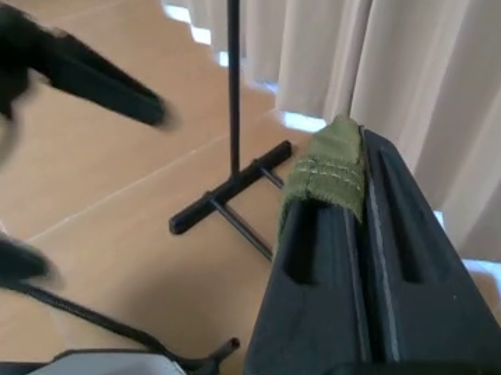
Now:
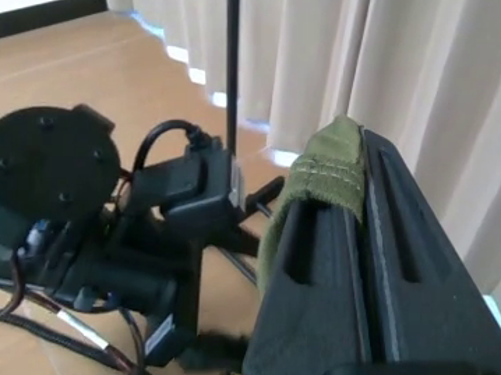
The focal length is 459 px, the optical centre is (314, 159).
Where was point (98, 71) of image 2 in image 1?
[98, 31]
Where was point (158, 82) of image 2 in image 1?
[160, 43]
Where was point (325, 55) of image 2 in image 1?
[335, 14]
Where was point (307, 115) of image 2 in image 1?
[315, 78]
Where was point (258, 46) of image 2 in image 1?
[264, 5]
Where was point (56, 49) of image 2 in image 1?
[55, 8]
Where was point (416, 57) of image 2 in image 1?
[432, 17]
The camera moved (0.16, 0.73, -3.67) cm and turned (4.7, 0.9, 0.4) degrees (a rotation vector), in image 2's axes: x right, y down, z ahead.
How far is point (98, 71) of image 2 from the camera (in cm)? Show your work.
In image 1: (98, 31)
Lens distortion: small
Without the rotation = (98, 31) rotated by (-4.7, -0.9, -0.4) degrees = (93, 71)
Shift in x = 93 - 98 = -5 px, too small to triangulate
Depth by eye: about 159.8 cm
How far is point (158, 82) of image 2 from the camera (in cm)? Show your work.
In image 1: (160, 43)
Lens distortion: small
Without the rotation = (160, 43) rotated by (-4.7, -0.9, -0.4) degrees = (154, 83)
Shift in x = 154 - 158 = -4 px, too small to triangulate
Depth by eye: about 157.0 cm
